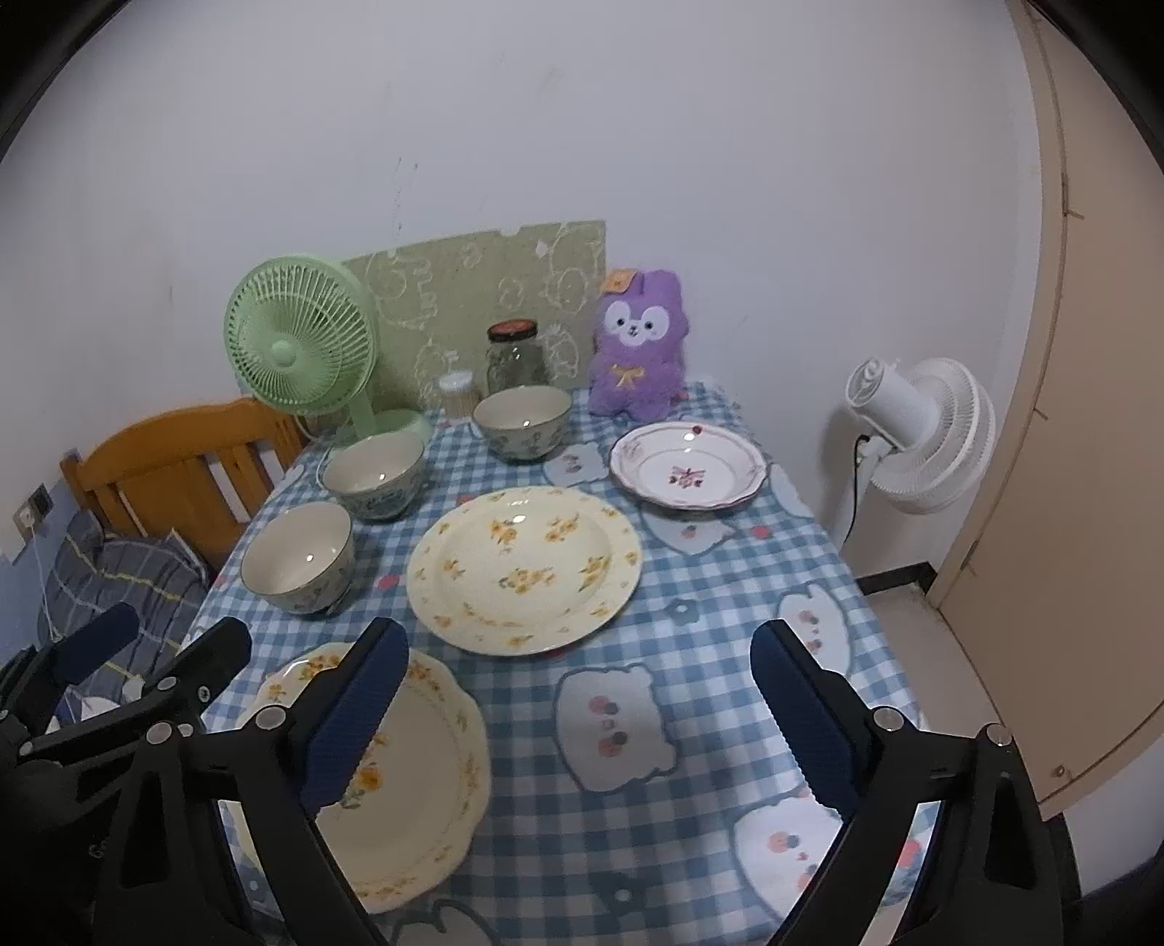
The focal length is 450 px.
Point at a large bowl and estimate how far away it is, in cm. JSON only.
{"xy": [300, 559], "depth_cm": 39.2}
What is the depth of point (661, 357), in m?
0.587
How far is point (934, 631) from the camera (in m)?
1.023
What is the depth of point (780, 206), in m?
0.547
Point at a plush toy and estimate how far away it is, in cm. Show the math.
Location: (636, 369)
Opposite edges: (595, 340), (681, 349)
Size in the image = sqrt((681 - 595)**2 + (349 - 340)**2) = 86 px
Physical size ~ 12.1 cm
Depth = focal length * physical size / size in the image = 450 * 12.1 / 86 = 63.3 cm
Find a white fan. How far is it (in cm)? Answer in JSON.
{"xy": [931, 415], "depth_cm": 55.8}
